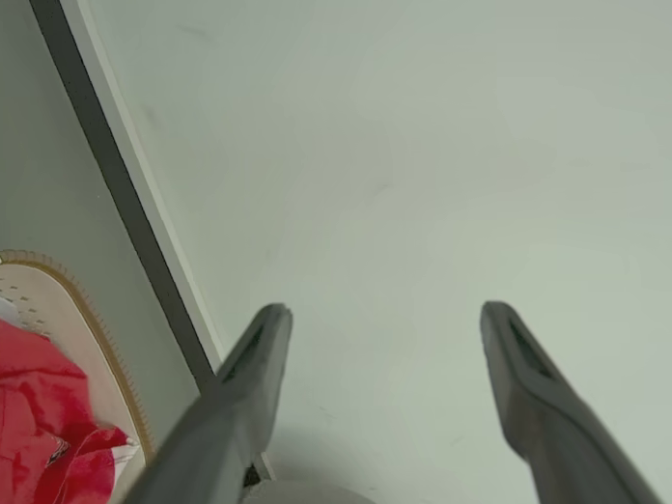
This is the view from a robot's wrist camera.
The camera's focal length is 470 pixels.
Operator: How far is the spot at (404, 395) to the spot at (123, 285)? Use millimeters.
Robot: 443 millimeters
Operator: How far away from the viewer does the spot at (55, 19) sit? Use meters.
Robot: 0.578 meters.
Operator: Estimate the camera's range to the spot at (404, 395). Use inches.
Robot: It's roughly 28.5 inches from the lens.
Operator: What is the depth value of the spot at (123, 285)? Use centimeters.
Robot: Somewhere near 67.4 centimeters.
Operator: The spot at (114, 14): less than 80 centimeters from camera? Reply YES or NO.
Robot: YES
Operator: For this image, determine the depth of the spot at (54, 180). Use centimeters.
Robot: Roughly 59.1 centimeters.
